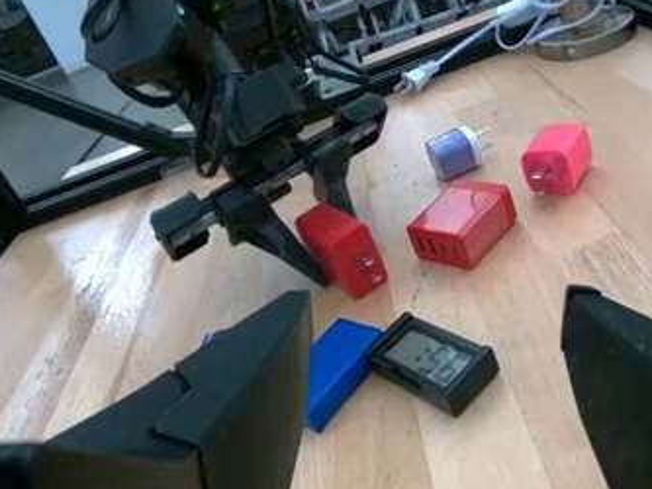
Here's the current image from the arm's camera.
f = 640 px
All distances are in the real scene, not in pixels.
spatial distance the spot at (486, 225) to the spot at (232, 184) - 166 millimetres
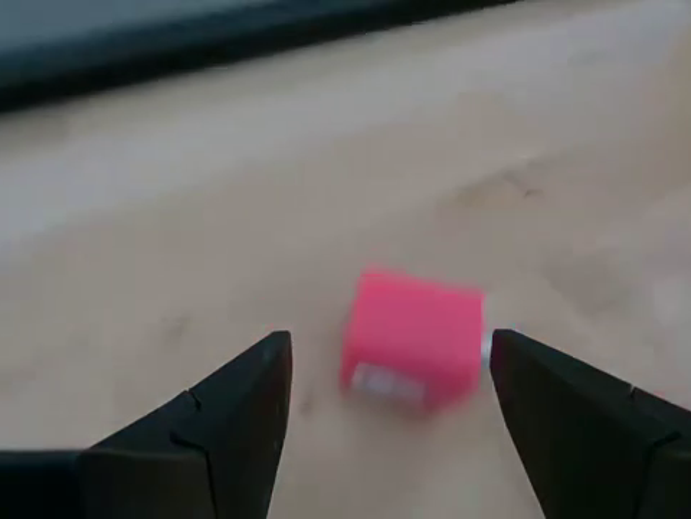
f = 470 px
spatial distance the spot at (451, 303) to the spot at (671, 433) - 87 millimetres
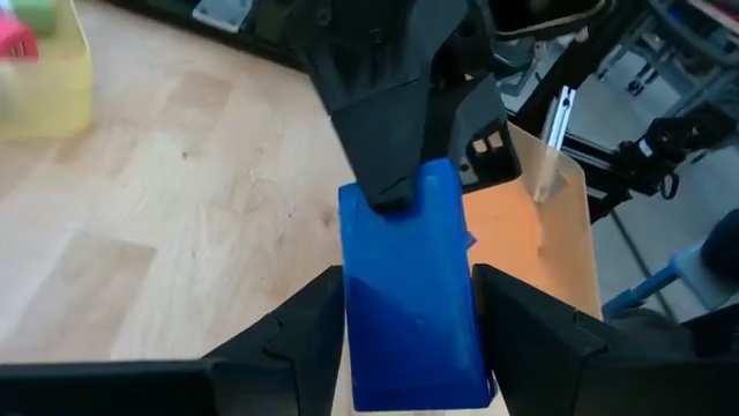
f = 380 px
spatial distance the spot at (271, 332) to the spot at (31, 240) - 248 millimetres
